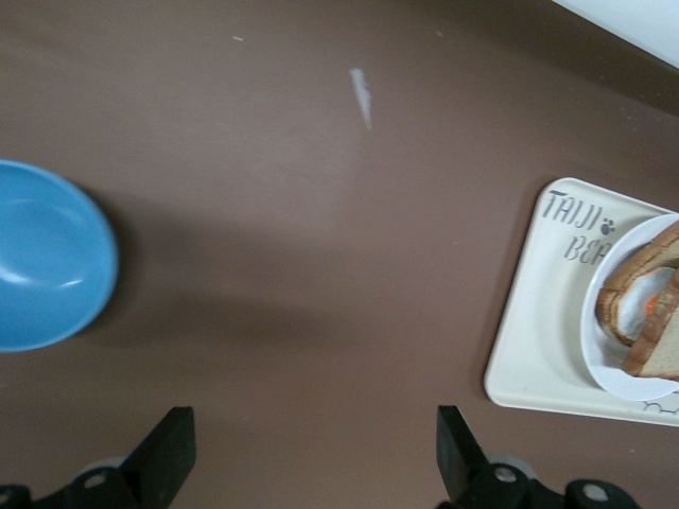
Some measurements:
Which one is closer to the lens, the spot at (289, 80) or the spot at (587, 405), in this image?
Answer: Depth-wise, of the spot at (289, 80) and the spot at (587, 405), the nearer is the spot at (289, 80).
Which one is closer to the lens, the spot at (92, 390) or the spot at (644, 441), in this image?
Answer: Depth-wise, of the spot at (92, 390) and the spot at (644, 441), the nearer is the spot at (92, 390).
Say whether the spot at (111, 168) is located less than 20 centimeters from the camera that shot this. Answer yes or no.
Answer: No
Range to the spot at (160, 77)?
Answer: From the viewpoint of this photo, the spot at (160, 77) is 33.0 centimeters away.
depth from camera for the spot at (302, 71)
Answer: Seen from the camera, the spot at (302, 71) lies at a depth of 35.7 centimeters.
